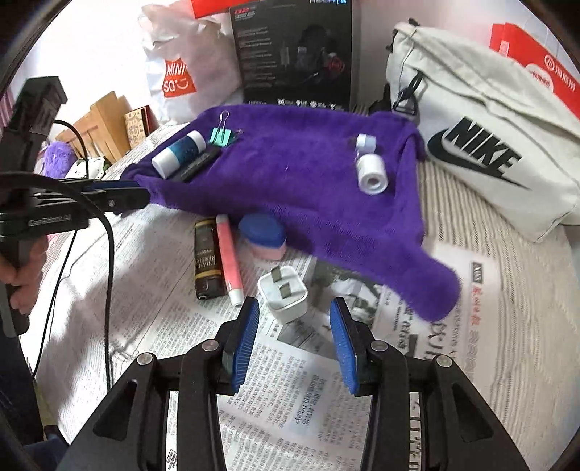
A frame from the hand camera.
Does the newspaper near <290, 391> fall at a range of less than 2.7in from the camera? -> no
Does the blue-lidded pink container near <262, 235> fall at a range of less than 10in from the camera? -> yes
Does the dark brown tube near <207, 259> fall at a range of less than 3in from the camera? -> no
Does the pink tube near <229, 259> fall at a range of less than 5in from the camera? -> no
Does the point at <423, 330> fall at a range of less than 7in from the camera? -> yes
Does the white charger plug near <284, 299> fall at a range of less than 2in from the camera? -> no
